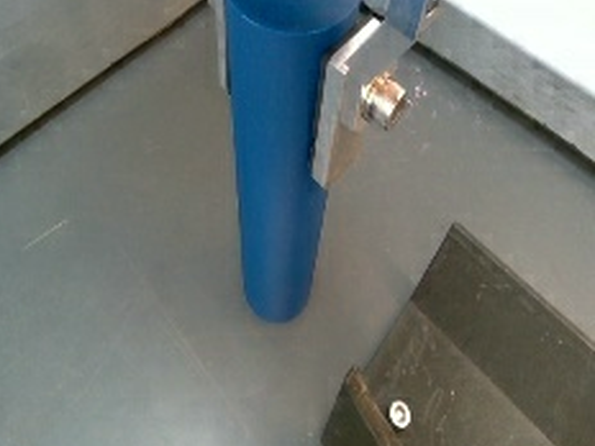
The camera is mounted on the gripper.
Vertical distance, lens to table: 216 mm
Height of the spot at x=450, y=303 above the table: 17 mm
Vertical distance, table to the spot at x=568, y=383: 25 mm
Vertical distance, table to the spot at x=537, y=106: 15 mm
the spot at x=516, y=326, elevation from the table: 27 mm
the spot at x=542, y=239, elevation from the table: 0 mm
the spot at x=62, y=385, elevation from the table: 0 mm
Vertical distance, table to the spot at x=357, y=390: 73 mm
